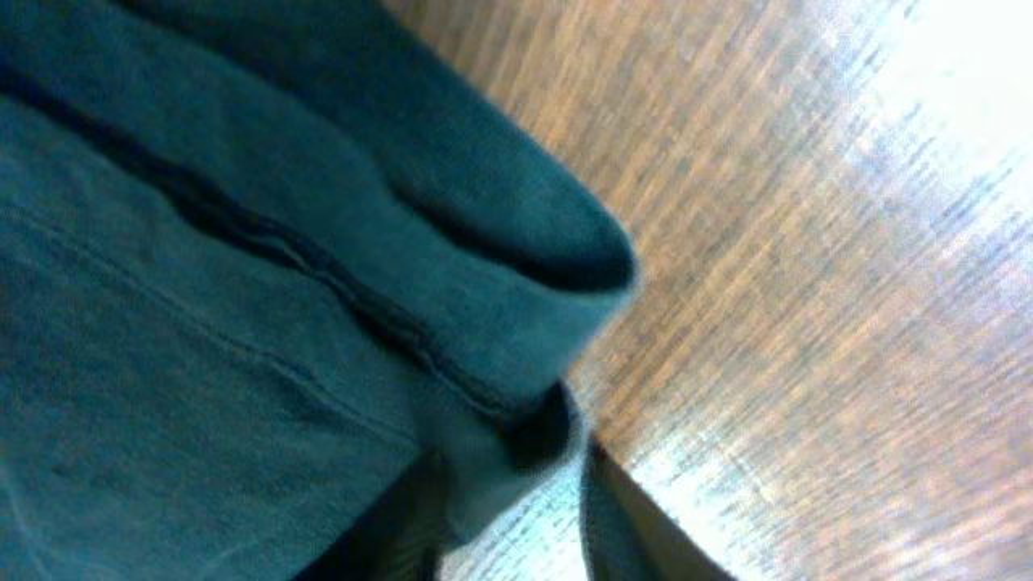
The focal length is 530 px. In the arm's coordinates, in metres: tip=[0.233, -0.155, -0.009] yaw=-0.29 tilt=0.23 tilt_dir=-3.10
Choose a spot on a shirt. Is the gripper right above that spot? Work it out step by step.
Shirt: at (242, 323)
Spot straight below the gripper: (510, 480)
Error right in the picture ≈ -0.045 m
Error up in the picture ≈ 0.028 m
Picture right, in the arm's axes = (cos(yaw), sin(yaw)) = (cos(-0.29), sin(-0.29)) = (0.958, -0.286)
Picture up, in the arm's axes = (-sin(yaw), cos(yaw)) = (0.286, 0.958)
Move = error right * picture right + error up * picture up = -0.045 * (0.958, -0.286) + 0.028 * (0.286, 0.958) = (-0.035, 0.040) m
Target = tip + move = (0.233, -0.155) + (-0.035, 0.040) = (0.198, -0.115) m
Length of the move = sqrt((-0.035)^2 + 0.040^2) = 0.053 m
Lined up (within 0.02 m)? 0.053 >= 0.02, so no
